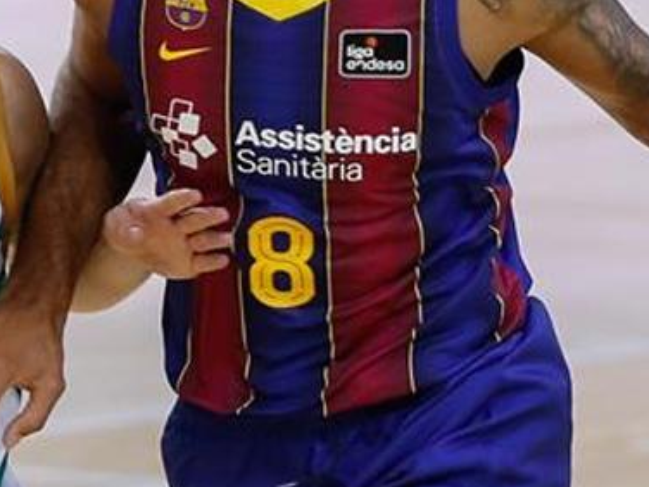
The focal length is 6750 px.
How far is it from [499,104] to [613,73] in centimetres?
19

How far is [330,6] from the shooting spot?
9808 millimetres

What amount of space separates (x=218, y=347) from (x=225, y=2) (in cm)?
58

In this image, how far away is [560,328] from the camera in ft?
62.2

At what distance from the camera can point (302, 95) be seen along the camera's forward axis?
9.80m

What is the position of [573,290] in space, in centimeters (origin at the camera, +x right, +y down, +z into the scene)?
(73, 14, 1988)

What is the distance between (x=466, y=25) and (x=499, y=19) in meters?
0.05

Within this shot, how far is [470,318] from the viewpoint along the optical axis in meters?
10.1

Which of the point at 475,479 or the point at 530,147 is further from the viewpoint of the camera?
the point at 530,147

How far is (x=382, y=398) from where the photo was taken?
9966 mm

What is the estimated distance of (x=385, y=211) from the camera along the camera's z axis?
9.89 m

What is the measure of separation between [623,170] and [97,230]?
13.9 metres

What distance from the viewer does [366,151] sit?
980cm

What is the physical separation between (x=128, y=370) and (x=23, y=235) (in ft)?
28.5

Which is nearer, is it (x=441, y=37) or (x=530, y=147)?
(x=441, y=37)

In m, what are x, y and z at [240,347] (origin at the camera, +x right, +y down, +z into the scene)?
(-0.12, 0.16, 10.09)

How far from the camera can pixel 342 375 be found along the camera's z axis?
32.8ft

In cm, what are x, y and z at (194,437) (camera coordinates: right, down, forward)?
(-20, 30, 1038)

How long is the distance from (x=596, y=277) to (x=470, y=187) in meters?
10.2

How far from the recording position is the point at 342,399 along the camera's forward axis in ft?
32.8
